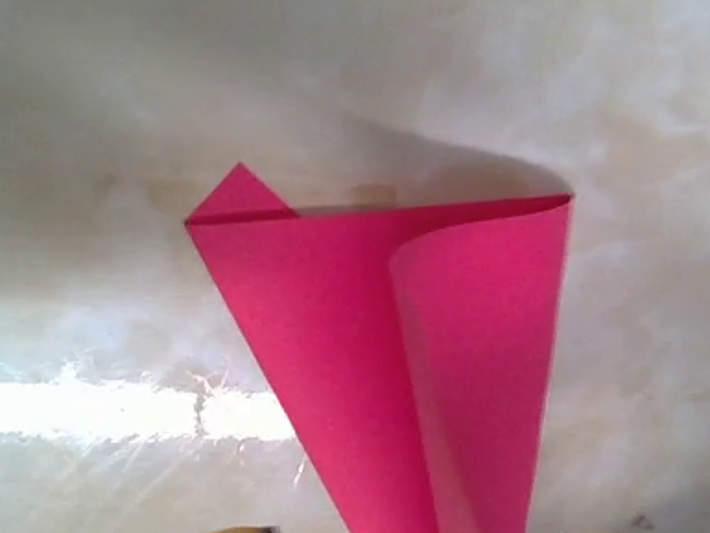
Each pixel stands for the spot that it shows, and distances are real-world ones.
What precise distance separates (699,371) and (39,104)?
0.17 metres

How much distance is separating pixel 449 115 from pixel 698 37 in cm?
6.2

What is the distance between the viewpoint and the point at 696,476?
214 millimetres

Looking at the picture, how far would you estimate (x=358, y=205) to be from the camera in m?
0.14

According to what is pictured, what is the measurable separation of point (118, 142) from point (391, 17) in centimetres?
5.0

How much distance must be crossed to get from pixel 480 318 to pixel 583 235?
0.03 metres

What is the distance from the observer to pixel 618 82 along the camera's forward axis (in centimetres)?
14.9

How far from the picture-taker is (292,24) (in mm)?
121

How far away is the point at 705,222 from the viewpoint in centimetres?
17.4

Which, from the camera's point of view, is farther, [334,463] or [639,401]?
[639,401]

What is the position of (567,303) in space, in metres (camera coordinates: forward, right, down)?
(0.166, 0.050, 0.009)

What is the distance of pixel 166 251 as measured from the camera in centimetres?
12.7

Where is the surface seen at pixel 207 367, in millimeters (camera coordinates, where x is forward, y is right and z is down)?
(137, -27, 19)

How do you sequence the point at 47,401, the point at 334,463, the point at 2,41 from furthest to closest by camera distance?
the point at 334,463 → the point at 47,401 → the point at 2,41

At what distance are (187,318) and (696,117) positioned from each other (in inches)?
4.70

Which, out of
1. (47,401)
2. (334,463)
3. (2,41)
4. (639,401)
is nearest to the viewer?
(2,41)

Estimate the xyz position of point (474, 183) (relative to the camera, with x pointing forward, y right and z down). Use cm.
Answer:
(14.5, 2.4, -1.6)

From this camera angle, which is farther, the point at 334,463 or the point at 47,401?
the point at 334,463

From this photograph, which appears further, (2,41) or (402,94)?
(402,94)

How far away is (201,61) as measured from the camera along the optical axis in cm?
11.8

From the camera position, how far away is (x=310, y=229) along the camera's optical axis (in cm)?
13.3

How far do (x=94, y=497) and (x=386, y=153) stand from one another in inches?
3.32

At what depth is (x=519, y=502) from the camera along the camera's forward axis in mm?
176
